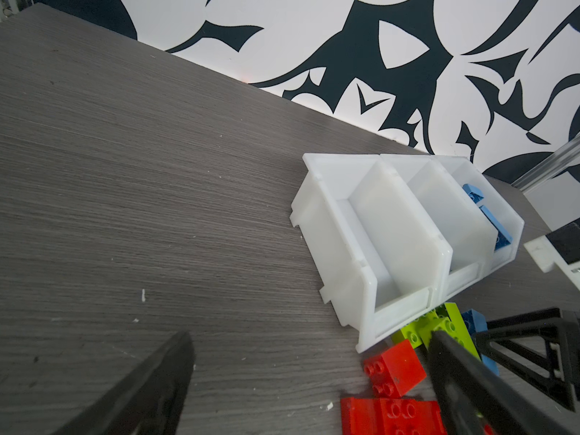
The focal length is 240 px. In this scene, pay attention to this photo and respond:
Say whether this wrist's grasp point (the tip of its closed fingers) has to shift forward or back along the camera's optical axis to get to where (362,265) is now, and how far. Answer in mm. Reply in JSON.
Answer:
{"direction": "forward", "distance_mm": 106}

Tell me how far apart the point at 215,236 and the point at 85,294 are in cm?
10.6

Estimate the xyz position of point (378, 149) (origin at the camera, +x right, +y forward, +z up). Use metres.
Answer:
(0.185, 0.489, 0.134)

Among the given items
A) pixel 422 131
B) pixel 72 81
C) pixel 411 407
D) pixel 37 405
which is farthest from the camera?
pixel 422 131

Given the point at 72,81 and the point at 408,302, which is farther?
the point at 72,81

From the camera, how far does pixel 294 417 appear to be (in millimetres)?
198

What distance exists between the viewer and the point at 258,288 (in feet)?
0.805

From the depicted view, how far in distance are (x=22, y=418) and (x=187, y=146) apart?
25.1 centimetres

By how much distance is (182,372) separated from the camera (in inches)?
3.71

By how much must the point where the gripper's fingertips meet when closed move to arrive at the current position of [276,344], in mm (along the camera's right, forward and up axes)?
(-17, 127, -58)

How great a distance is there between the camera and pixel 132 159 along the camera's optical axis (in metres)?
0.278

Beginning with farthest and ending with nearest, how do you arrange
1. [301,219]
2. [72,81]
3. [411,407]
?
[72,81], [301,219], [411,407]

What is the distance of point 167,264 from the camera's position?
0.230 meters

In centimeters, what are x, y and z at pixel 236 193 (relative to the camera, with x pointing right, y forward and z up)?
(-6.4, 30.1, 2.8)

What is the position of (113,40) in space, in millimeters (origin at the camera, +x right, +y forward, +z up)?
(-267, 382, 252)

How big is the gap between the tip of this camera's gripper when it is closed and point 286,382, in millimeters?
140

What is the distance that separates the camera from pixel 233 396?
19.4 centimetres

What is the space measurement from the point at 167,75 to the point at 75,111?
143 mm

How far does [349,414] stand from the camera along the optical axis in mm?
200

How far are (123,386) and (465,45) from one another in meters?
0.648

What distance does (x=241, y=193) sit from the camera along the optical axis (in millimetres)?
303

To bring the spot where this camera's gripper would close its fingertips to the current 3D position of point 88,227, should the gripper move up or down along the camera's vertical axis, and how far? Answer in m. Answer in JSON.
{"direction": "up", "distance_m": 0.040}

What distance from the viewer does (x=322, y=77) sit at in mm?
484

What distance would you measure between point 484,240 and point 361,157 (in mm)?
203

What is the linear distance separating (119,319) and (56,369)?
0.038 metres

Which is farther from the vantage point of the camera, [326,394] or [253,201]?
[253,201]

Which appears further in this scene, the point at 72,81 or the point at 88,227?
the point at 72,81
